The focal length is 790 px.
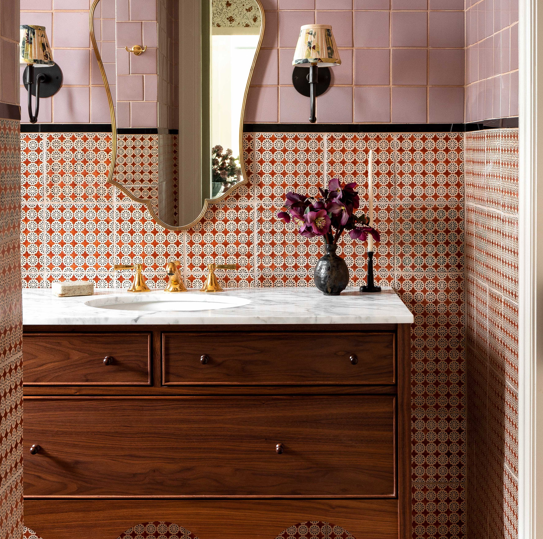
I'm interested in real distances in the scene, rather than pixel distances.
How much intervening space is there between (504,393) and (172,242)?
4.02 feet

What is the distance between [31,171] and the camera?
2.73 m

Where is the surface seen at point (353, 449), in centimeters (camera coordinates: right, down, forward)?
(23, 50, 219)

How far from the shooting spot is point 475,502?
2.56 metres

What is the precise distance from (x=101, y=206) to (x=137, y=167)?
18 cm

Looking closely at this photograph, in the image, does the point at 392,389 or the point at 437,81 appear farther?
the point at 437,81

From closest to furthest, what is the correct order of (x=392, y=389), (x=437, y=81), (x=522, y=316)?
(x=522, y=316) < (x=392, y=389) < (x=437, y=81)

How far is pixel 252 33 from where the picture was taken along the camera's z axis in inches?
104

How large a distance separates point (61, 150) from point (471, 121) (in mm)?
1380

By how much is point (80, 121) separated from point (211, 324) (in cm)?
97

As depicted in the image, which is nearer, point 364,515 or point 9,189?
point 9,189

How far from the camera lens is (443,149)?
2.65 metres

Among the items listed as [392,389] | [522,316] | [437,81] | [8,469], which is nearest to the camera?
[8,469]

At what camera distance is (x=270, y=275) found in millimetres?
2717

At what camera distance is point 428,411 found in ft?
8.86

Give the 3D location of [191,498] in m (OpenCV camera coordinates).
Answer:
(-0.22, 0.64, 2.23)

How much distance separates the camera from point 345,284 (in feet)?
8.22

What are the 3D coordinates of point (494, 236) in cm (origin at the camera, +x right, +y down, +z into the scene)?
(63, -9, 220)

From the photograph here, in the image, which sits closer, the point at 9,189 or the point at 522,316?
the point at 9,189

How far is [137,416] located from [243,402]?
298mm

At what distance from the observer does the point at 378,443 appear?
2186 mm

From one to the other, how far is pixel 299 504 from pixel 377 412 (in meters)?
0.34

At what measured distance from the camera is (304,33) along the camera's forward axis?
2.52 m
